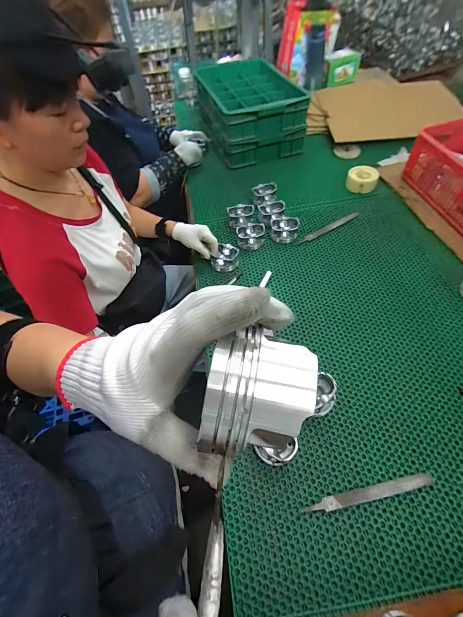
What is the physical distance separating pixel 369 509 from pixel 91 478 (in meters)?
0.450

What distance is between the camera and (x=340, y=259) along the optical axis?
0.811 meters

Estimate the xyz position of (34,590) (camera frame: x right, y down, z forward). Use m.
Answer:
(-0.101, 0.146, 0.146)

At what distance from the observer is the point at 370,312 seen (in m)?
0.706

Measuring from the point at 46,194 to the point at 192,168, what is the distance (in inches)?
26.40

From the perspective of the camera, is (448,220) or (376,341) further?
(448,220)

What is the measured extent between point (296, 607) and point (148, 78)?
277.4 centimetres

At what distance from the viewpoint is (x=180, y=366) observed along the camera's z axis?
154 millimetres

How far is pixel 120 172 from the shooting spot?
0.904m

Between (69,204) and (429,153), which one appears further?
(429,153)

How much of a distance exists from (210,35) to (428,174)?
6.091 ft

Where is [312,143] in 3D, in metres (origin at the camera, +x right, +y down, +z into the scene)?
(0.317, -0.645, 1.107)

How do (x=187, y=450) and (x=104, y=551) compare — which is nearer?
(x=187, y=450)

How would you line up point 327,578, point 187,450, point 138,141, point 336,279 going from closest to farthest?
point 187,450 → point 327,578 → point 336,279 → point 138,141

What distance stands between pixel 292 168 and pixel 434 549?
1.134 metres

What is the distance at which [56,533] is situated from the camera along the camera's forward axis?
173 mm

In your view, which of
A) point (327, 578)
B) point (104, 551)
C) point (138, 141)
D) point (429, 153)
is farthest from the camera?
point (138, 141)

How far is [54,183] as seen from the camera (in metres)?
0.524

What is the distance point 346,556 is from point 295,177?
1110 mm

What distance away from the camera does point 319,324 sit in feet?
2.310

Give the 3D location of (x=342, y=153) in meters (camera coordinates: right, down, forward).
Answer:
(0.422, -0.588, 1.080)

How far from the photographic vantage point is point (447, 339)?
2.100 ft

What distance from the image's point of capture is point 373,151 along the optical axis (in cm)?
104.5
